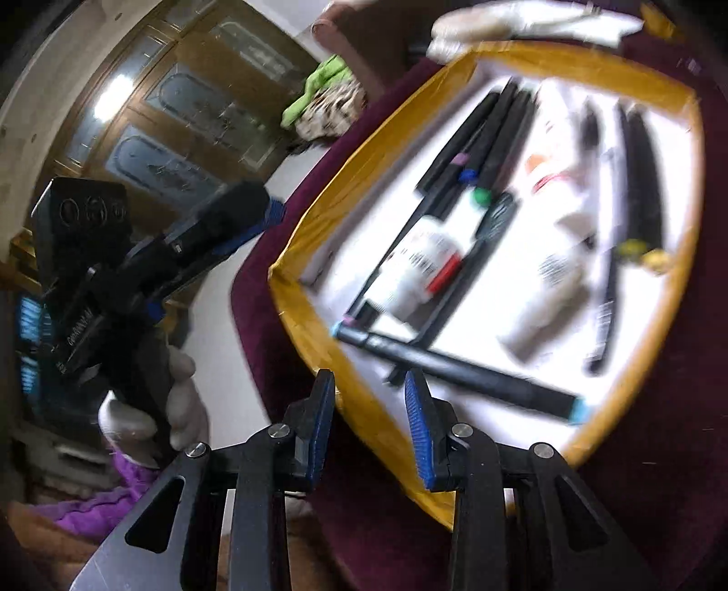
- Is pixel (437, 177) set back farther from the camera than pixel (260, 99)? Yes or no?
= No.
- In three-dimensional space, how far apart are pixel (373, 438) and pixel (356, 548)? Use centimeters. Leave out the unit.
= 8.3
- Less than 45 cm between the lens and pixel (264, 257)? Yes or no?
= Yes.
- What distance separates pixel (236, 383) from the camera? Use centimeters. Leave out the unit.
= 153.7
